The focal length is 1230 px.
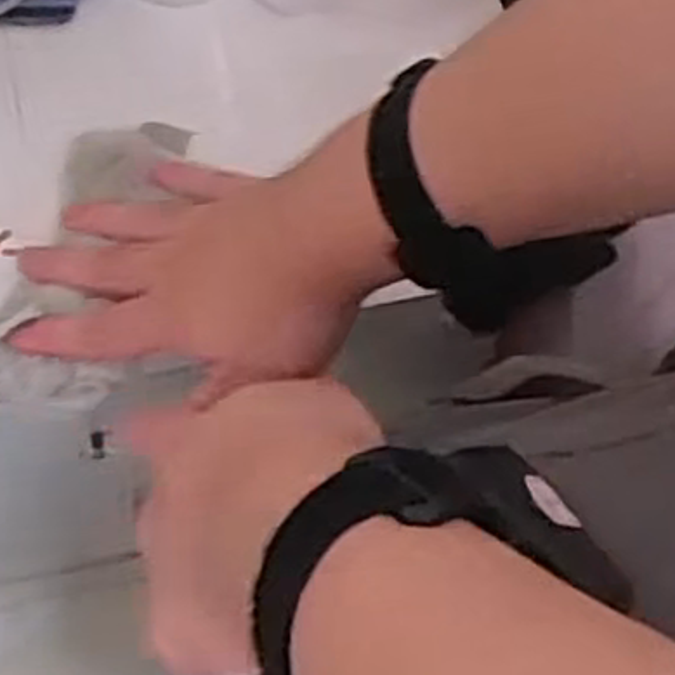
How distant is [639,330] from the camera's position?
23.40 inches

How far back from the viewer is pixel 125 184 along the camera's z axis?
590mm

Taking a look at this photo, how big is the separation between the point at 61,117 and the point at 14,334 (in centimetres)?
12.0

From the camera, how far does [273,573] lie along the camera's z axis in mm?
337

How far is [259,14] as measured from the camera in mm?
632

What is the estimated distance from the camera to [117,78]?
0.622m

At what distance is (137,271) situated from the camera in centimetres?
54.9

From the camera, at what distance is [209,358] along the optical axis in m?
0.500

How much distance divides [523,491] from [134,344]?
216 mm

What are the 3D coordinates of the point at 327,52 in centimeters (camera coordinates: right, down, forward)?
(-0.6, -14.5, 61.6)

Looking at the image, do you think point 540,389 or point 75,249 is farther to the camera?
point 75,249

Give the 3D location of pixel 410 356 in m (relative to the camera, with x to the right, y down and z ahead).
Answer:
(0.035, 0.008, 0.597)

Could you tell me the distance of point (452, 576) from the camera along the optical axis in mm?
309

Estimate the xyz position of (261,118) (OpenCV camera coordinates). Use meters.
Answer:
(-0.038, -0.109, 0.606)

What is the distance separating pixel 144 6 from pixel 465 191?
0.321m

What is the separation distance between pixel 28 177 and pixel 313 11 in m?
0.163

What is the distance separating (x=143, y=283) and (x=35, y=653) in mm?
647

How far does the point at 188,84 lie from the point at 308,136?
2.78 inches

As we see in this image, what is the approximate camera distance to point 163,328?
53.0cm
